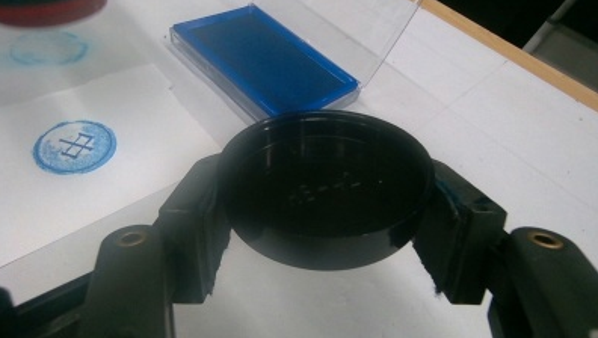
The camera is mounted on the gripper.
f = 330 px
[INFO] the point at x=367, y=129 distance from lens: 11.6 centimeters
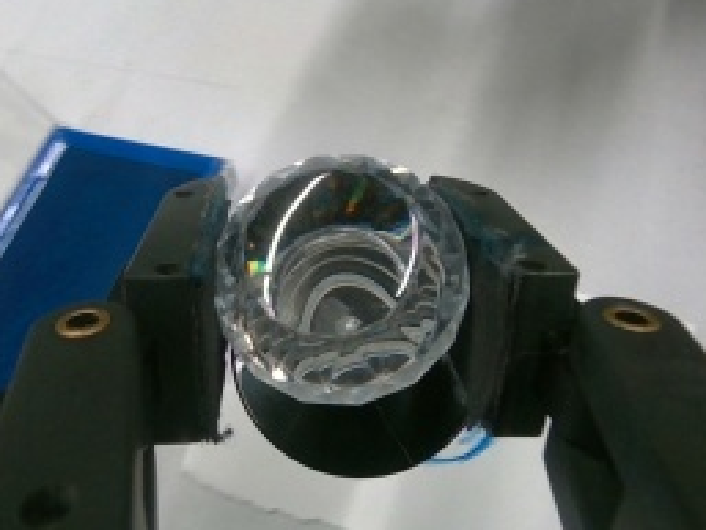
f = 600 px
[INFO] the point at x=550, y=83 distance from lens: 26.7 centimeters
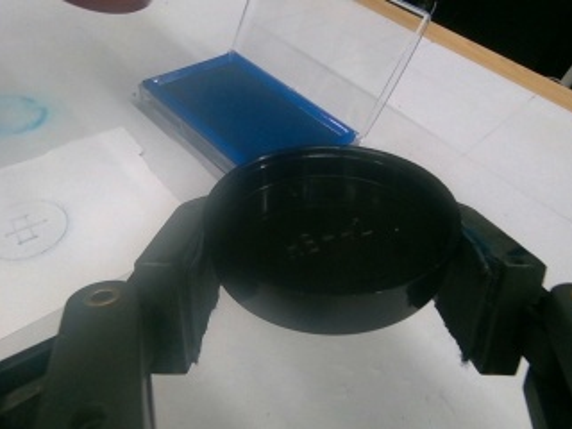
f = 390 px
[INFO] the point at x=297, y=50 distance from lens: 28.1 centimeters
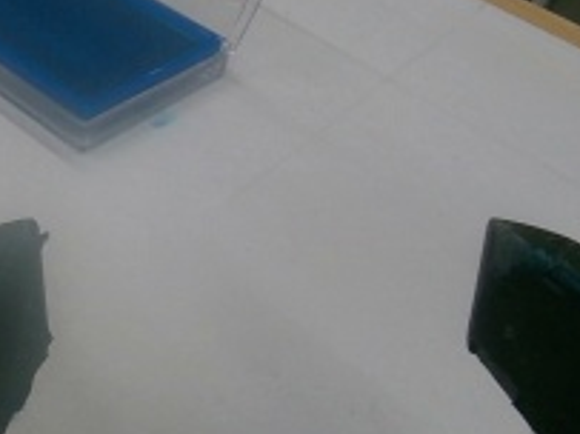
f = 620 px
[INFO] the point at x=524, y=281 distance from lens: 9.0 centimeters
